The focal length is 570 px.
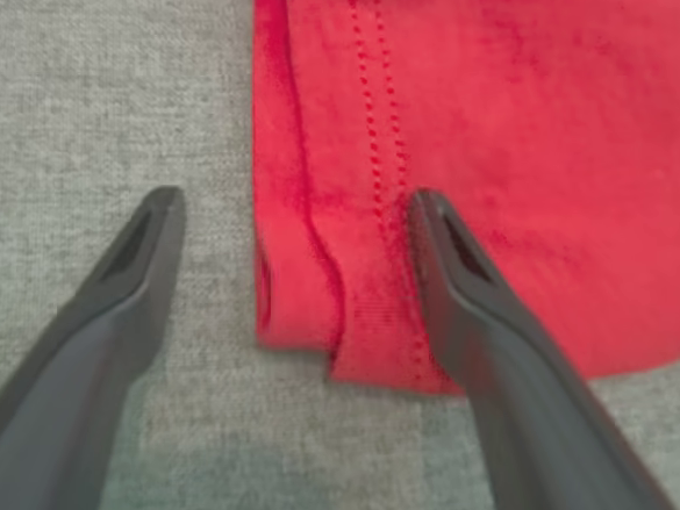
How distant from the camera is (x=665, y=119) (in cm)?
12.1

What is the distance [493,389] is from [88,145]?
7.5cm

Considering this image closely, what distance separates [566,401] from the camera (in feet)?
0.233

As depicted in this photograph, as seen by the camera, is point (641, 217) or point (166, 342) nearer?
point (166, 342)

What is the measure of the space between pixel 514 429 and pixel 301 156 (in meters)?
0.058

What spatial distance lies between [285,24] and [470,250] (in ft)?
0.187

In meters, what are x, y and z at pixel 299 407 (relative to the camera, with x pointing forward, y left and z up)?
(0.094, 0.007, -0.024)

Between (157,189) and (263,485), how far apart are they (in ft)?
0.162

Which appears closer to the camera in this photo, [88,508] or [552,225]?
[88,508]

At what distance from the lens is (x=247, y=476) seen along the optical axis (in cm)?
9.0

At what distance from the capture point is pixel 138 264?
0.081m

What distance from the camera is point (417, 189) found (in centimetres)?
10.0

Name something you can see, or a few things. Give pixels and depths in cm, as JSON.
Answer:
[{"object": "red cloth", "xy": [641, 67], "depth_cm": 12.1}]

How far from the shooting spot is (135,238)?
0.086 meters

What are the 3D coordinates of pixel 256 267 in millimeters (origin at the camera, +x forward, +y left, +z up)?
(98, 14, -2)

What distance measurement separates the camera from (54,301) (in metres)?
0.087

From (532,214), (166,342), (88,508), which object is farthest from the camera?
(532,214)

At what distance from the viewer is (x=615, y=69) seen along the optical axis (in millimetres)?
119
